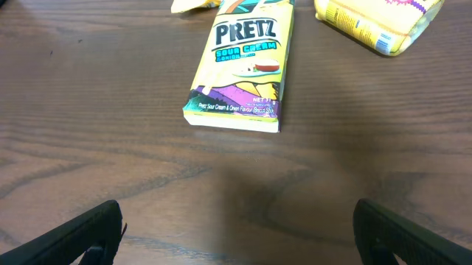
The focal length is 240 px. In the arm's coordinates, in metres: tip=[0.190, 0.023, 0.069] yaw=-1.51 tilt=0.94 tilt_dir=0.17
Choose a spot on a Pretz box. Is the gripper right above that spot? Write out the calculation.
Pretz box: pixel (240, 62)
Going straight down, the gripper lands at: (251, 238)
Error right in the picture ≈ -0.003 m
Error up in the picture ≈ 0.132 m
Picture right, in the arm's axes = (cos(yaw), sin(yaw)) = (cos(-1.51), sin(-1.51)) = (0.061, -0.998)
Picture up, in the arm's axes = (-sin(yaw), cos(yaw)) = (0.998, 0.061)
Move = error right × picture right + error up × picture up = -0.003 × (0.061, -0.998) + 0.132 × (0.998, 0.061) = (0.132, 0.011) m
New position = tip + move = (0.190, 0.023) + (0.132, 0.011) = (0.322, 0.034) m
Distance to move = √(0.132² + 0.011²) = 0.132 m
Lined up (within 0.02 m)? 0.132 ≥ 0.02, so no
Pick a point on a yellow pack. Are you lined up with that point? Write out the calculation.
Yellow pack: pixel (380, 21)
Going straight down, the gripper lands at: (251, 238)
Error right in the picture ≈ 0.115 m
Error up in the picture ≈ 0.160 m
Picture right, in the arm's axes = (cos(yaw), sin(yaw)) = (cos(-1.51), sin(-1.51)) = (0.061, -0.998)
Picture up, in the arm's axes = (-sin(yaw), cos(yaw)) = (0.998, 0.061)
Move = error right × picture right + error up × picture up = 0.115 × (0.061, -0.998) + 0.160 × (0.998, 0.061) = (0.167, -0.105) m
New position = tip + move = (0.190, 0.023) + (0.167, -0.105) = (0.357, -0.082) m
Distance to move = √(0.167² + (-0.105)²) = 0.197 m
Lined up (within 0.02 m)? 0.197 ≥ 0.02, so no
